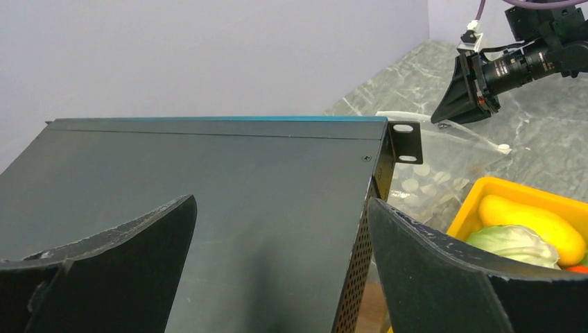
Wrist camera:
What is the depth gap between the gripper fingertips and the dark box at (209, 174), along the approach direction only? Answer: 53 mm
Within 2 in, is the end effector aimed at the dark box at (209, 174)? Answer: no
